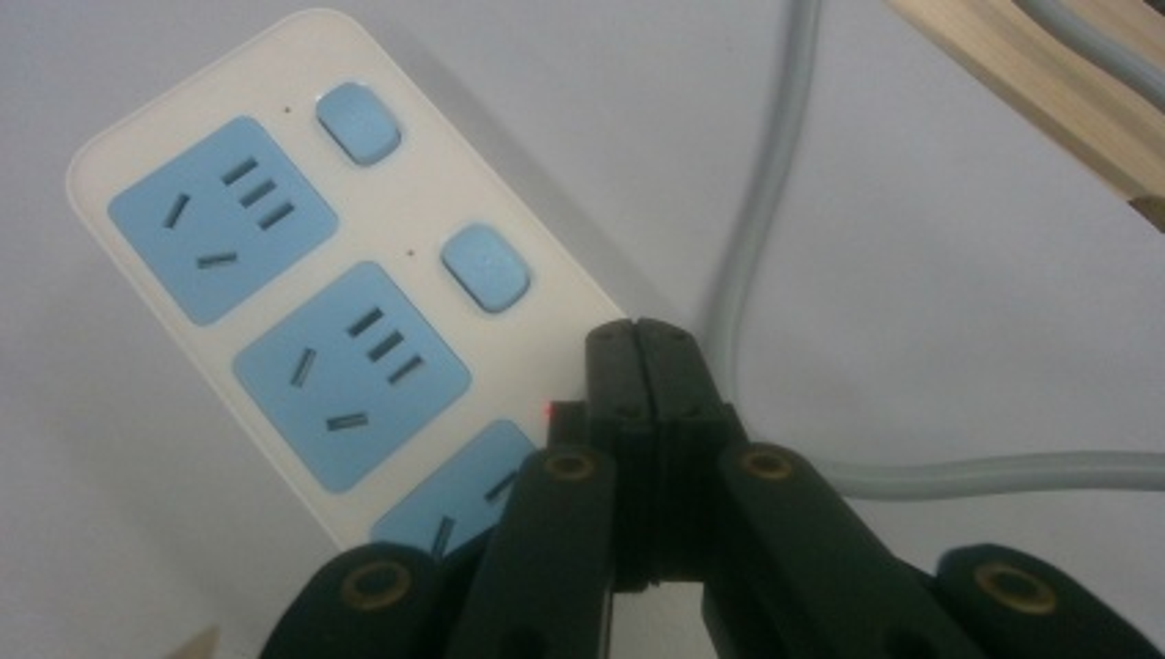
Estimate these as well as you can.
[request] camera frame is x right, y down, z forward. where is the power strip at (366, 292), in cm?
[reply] (-4.3, -0.7, 12.0)
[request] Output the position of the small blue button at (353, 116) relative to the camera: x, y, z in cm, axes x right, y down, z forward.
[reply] (-4.9, -4.5, 12.7)
